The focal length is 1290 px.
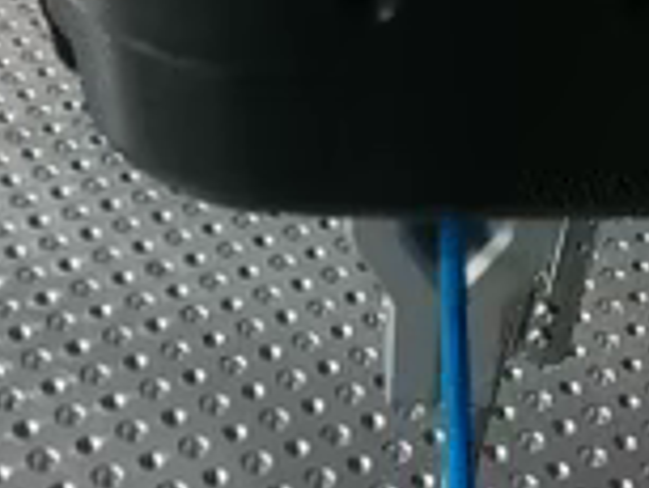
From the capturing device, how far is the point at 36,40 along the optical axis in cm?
58.3

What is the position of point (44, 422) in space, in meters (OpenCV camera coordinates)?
(-0.086, 0.055, 0.394)

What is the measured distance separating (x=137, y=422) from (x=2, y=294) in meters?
0.077

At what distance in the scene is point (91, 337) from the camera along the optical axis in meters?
0.427

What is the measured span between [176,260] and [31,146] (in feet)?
0.297

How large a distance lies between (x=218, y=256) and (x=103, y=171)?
0.068 meters

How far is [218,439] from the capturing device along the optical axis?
39.4cm

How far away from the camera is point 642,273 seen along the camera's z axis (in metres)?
0.488

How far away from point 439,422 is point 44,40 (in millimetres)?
280

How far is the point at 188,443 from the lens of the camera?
1.295 ft

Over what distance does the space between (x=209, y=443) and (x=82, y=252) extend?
0.104 m

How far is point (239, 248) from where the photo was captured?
47.5 cm

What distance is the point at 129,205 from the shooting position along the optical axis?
1.602ft

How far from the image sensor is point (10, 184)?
0.495 m

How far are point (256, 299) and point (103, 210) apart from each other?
7.6cm

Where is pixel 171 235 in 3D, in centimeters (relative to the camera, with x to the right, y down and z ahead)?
(-5.7, -0.3, 47.9)

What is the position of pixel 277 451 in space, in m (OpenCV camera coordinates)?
(-0.014, 0.064, 0.393)

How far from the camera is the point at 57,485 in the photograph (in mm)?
374
